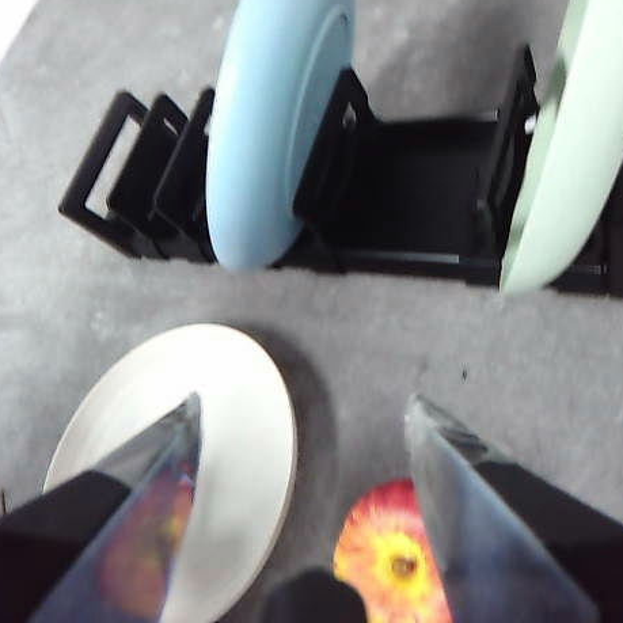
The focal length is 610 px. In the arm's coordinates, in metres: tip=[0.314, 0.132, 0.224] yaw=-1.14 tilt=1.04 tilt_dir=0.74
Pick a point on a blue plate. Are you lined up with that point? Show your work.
Blue plate: at (274, 121)
Spot straight below the gripper: (505, 576)
Error right in the picture ≈ -0.044 m
Error up in the picture ≈ 0.173 m
Picture right, in the arm's axes = (cos(yaw), sin(yaw)) = (cos(-1.14), sin(-1.14)) = (0.418, -0.909)
Picture up, in the arm's axes = (-sin(yaw), cos(yaw)) = (0.909, 0.418)
Move = error right × picture right + error up × picture up = -0.044 × (0.418, -0.909) + 0.173 × (0.909, 0.418) = (0.139, 0.112) m
New position = tip + move = (0.314, 0.132) + (0.139, 0.112) = (0.453, 0.244) m
Distance to move = √(0.139² + 0.112²) = 0.179 m
Lined up (within 0.02 m)? 0.179 ≥ 0.02, so no
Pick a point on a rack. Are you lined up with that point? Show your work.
Rack: at (405, 175)
Spot straight below the gripper: (505, 576)
Error right in the picture ≈ -0.020 m
Error up in the picture ≈ 0.250 m
Picture right, in the arm's axes = (cos(yaw), sin(yaw)) = (cos(-1.14), sin(-1.14)) = (0.418, -0.909)
Picture up, in the arm's axes = (-sin(yaw), cos(yaw)) = (0.909, 0.418)
Move = error right × picture right + error up × picture up = -0.020 × (0.418, -0.909) + 0.250 × (0.909, 0.418) = (0.219, 0.123) m
New position = tip + move = (0.314, 0.132) + (0.219, 0.123) = (0.533, 0.255) m
Distance to move = √(0.219² + 0.123²) = 0.251 m
Lined up (within 0.02 m)? 0.251 ≥ 0.02, so no
